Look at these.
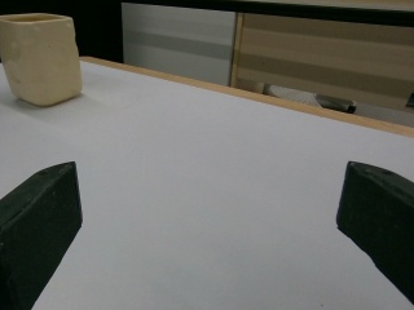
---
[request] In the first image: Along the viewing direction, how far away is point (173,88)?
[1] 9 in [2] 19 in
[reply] [2] 19 in
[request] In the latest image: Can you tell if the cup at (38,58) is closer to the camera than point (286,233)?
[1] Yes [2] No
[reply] [2] No
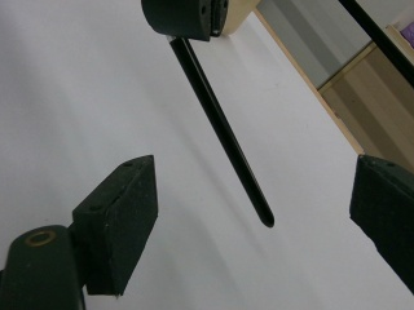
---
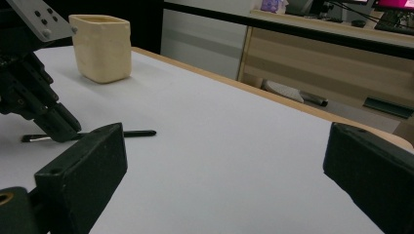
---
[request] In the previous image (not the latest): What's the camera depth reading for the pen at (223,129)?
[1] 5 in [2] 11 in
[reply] [1] 5 in
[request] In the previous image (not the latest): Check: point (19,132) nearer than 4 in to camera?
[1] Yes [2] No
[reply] [2] No
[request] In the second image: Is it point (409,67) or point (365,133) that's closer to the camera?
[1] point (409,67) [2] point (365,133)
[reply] [1] point (409,67)
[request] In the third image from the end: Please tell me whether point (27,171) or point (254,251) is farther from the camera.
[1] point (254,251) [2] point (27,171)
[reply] [2] point (27,171)
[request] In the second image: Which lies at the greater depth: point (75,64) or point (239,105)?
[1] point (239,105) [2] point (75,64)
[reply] [1] point (239,105)
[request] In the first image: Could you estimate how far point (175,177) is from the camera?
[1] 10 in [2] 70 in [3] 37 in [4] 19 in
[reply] [1] 10 in
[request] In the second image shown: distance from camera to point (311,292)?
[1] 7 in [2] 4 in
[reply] [1] 7 in
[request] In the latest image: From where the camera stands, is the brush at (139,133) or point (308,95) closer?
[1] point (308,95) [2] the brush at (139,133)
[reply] [2] the brush at (139,133)
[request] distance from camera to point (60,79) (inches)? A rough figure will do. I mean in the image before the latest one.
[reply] 7 in
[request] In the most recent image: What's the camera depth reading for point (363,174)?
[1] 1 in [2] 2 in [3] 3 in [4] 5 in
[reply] [3] 3 in
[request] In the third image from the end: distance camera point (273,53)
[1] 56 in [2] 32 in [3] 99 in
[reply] [1] 56 in
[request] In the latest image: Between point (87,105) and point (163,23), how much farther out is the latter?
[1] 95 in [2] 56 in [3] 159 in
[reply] [2] 56 in
